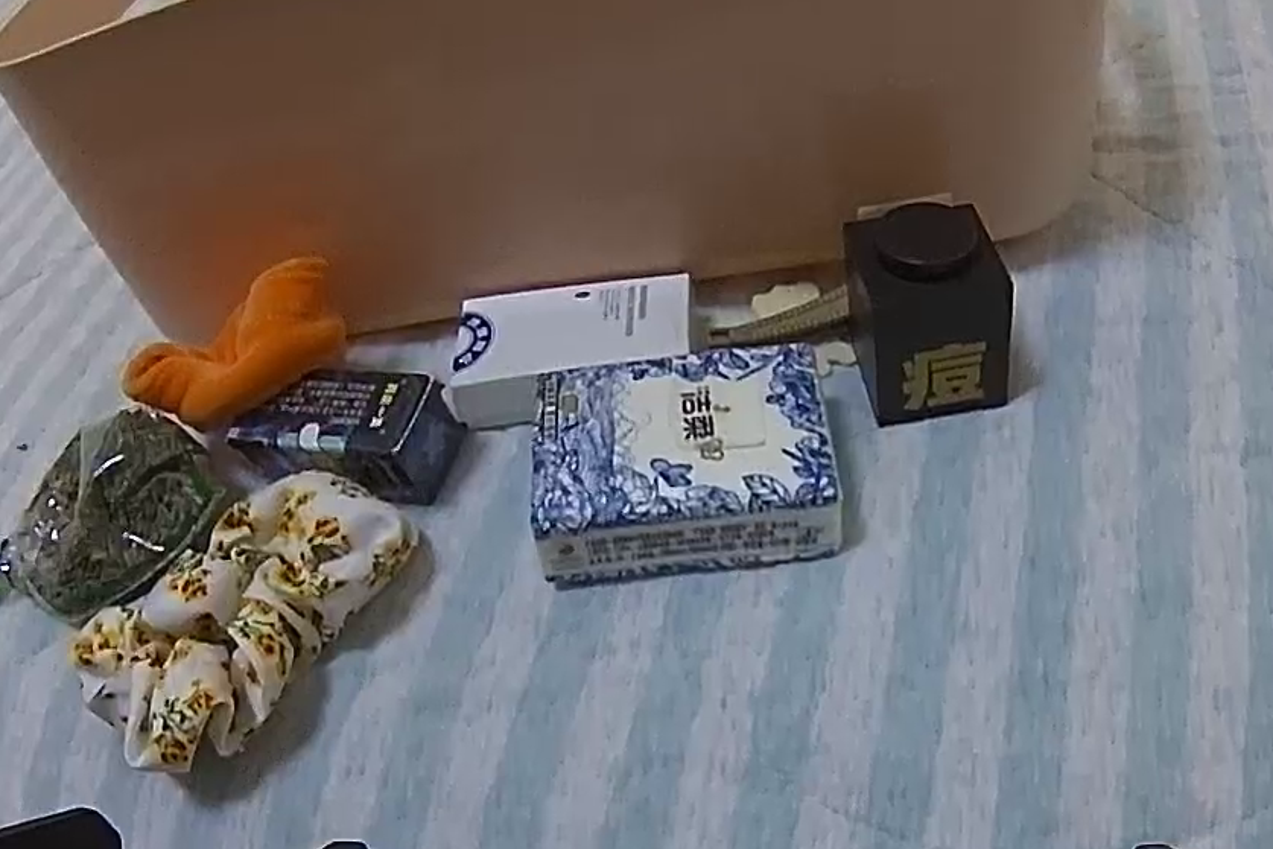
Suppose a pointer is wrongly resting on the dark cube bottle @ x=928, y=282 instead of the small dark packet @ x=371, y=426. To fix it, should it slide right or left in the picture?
Left

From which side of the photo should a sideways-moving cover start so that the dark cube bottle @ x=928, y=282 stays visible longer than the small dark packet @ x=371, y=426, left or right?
Left

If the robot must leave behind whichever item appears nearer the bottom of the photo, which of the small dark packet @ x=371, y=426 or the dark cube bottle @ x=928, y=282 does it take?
The dark cube bottle

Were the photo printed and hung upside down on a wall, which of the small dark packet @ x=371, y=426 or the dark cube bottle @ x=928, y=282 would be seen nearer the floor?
The dark cube bottle

